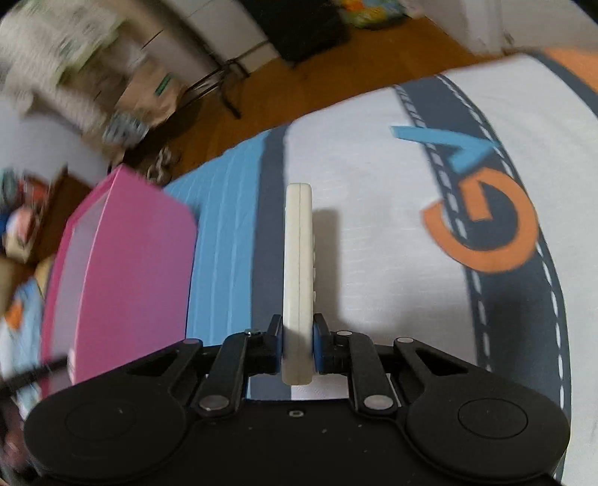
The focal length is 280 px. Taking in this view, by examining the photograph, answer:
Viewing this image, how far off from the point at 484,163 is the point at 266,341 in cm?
17.0

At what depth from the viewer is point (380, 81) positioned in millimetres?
837

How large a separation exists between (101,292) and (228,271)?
4.41 inches

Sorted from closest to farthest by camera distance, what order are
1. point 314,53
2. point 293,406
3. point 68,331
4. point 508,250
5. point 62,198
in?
point 293,406 → point 508,250 → point 68,331 → point 62,198 → point 314,53

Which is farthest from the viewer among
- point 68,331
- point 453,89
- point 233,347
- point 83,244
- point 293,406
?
point 83,244

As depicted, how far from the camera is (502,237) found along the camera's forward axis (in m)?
0.125

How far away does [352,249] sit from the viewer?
172 mm

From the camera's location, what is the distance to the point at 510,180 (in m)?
0.130

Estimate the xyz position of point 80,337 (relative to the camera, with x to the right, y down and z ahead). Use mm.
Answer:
(-165, 58, 162)

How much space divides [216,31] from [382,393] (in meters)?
1.585

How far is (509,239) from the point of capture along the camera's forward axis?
123 millimetres

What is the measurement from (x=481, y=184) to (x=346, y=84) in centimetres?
100.9

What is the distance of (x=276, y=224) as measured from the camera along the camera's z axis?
0.218 metres

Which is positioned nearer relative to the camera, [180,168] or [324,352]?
[324,352]

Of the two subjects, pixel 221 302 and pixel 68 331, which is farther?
pixel 68 331

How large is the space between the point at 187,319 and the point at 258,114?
3.604 feet

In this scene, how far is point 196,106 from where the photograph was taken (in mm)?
1452

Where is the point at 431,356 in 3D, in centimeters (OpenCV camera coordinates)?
(4.5, 3.1, 7.9)

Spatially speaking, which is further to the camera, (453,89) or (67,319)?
(67,319)

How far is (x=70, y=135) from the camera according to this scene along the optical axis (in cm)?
114.9

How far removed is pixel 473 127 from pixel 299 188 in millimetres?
142

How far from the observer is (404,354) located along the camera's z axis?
0.079 meters

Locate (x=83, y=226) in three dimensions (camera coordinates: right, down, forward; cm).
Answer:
(-31.7, -5.3, 32.9)
